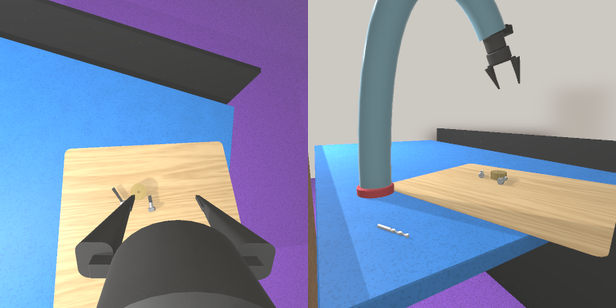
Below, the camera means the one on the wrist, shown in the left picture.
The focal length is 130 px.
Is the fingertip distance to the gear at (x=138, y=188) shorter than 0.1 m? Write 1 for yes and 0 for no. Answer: 0
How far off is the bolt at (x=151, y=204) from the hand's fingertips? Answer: approx. 27.2 cm
